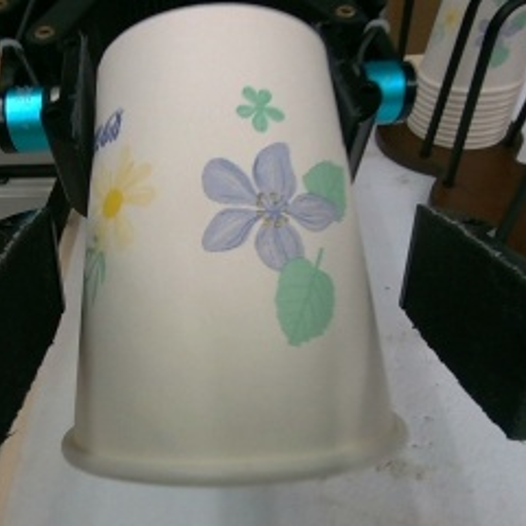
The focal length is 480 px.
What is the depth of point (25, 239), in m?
0.09
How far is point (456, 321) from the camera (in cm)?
9.0
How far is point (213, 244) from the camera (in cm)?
8.9
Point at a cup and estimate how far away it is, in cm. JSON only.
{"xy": [224, 272], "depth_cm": 8.7}
